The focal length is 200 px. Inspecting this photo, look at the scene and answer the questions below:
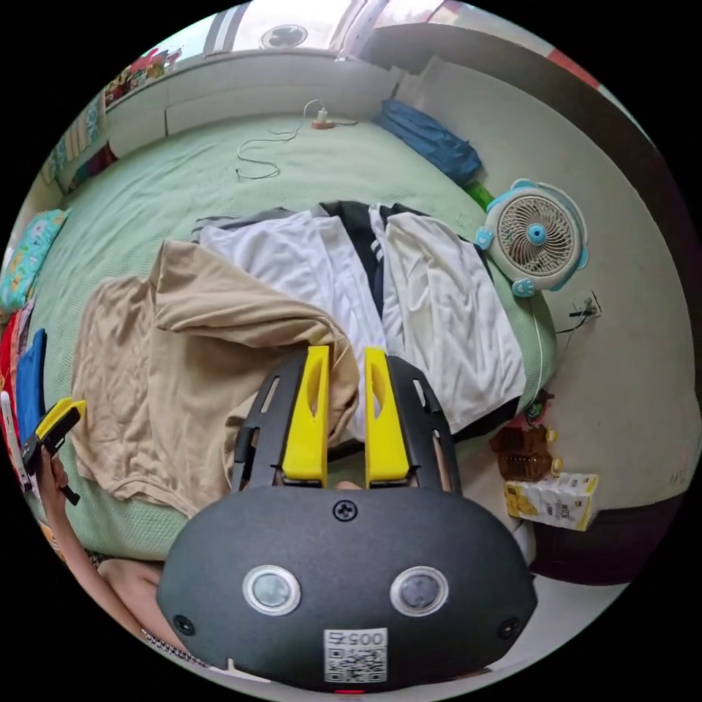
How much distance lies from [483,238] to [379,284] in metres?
0.364

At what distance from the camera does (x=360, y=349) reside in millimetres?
198

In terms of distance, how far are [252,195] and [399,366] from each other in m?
0.416

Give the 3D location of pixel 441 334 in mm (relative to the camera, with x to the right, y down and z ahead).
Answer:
(90, -21, 198)

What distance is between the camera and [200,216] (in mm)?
251

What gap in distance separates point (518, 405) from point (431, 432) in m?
0.411

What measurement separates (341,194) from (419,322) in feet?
1.092

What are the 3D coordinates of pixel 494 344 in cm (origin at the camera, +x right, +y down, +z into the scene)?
(19.6, -1.4, 24.3)

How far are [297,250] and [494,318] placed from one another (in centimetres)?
28.7

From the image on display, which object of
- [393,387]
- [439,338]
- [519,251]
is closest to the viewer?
[393,387]

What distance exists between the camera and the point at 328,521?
4.2cm

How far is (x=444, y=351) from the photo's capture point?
19.7cm

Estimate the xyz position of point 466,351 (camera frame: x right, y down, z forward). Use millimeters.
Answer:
(126, -4, 208)

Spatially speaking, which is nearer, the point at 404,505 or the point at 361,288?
the point at 404,505

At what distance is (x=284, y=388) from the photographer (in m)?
0.086

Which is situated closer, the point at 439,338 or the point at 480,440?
the point at 439,338

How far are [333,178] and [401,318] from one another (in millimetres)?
394

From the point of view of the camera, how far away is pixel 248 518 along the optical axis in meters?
0.040

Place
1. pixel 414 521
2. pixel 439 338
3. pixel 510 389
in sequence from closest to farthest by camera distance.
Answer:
pixel 414 521 → pixel 439 338 → pixel 510 389

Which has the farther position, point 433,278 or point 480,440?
point 480,440

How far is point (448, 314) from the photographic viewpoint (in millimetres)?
202

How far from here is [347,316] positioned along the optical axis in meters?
0.199

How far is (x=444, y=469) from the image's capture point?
6.0 centimetres
